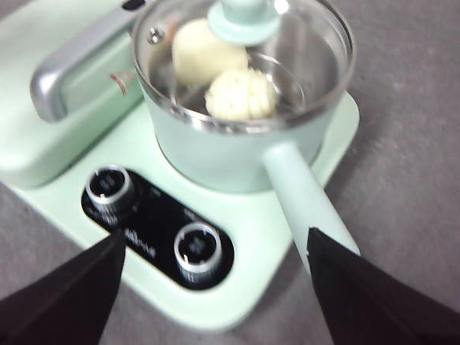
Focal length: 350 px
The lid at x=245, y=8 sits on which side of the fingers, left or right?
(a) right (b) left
(a)
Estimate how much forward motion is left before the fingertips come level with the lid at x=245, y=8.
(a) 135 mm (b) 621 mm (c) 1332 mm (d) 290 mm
(a)
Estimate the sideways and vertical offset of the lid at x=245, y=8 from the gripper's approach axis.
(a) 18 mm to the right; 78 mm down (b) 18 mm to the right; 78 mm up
(b)
